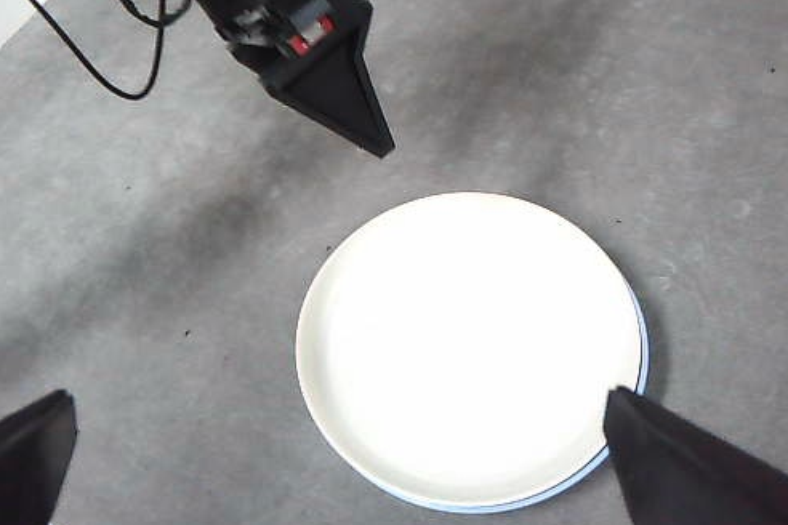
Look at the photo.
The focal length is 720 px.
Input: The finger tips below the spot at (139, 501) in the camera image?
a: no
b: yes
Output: a
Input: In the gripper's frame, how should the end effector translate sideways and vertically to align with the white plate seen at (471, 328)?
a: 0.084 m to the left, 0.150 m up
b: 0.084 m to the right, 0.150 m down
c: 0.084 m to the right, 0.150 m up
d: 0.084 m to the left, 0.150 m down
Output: b
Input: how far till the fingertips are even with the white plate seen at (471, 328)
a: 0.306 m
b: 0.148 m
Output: a
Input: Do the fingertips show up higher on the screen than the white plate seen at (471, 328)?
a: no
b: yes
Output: a
